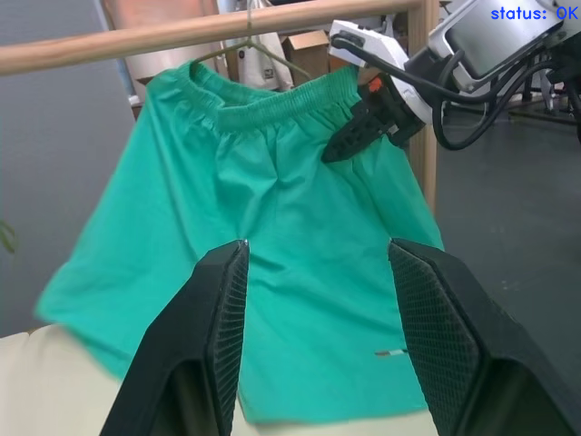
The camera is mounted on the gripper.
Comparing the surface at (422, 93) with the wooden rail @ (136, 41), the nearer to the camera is the surface at (422, 93).
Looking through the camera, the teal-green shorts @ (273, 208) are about 39 centimetres away.
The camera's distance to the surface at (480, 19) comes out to 25 centimetres.
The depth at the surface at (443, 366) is 7 centimetres.
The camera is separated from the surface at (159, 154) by 37 centimetres.
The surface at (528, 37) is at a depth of 24 centimetres.
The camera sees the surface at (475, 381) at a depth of 6 centimetres.
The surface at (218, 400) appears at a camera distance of 7 centimetres.
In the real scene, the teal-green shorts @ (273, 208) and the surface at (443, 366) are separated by 33 centimetres, point to point.
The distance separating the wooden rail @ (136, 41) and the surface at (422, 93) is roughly 30 centimetres.
